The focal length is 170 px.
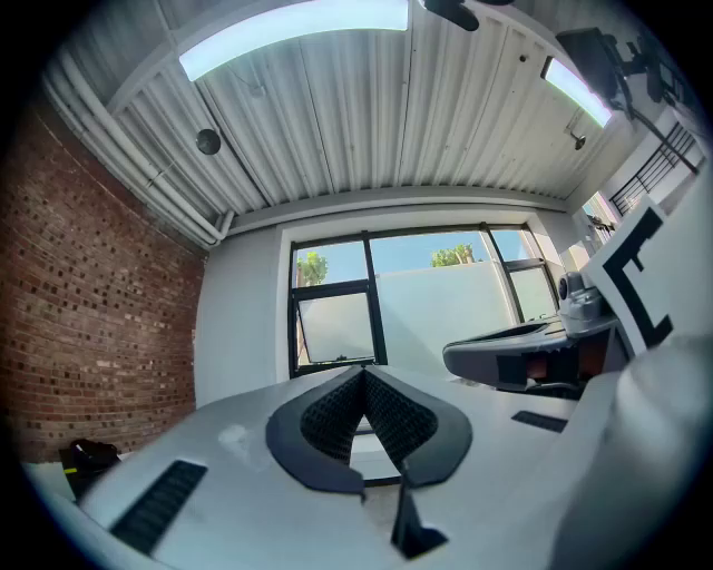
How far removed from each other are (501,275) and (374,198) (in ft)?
6.074

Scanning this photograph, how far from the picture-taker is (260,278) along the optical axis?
159.8cm

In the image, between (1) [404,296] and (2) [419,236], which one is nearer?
(1) [404,296]

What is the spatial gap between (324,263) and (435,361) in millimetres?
1665

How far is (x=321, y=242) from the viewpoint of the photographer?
2079 millimetres

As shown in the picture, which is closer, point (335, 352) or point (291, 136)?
point (291, 136)

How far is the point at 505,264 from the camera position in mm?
1776

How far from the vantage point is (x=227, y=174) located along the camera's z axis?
49.01 inches

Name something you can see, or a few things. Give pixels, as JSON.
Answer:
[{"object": "ceiling", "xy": [335, 112]}]

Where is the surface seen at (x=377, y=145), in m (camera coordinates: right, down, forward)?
(0.158, -1.263, 1.277)

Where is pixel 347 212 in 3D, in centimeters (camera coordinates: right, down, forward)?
(-14.4, -80.9, 181.7)

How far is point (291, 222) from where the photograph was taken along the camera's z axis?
1818mm

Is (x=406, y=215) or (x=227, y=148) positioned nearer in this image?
(x=227, y=148)

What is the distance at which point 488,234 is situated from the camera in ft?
6.332

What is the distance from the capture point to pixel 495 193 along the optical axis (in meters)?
1.733

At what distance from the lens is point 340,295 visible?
1.794m

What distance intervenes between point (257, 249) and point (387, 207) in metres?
1.554

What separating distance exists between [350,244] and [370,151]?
1.073 meters
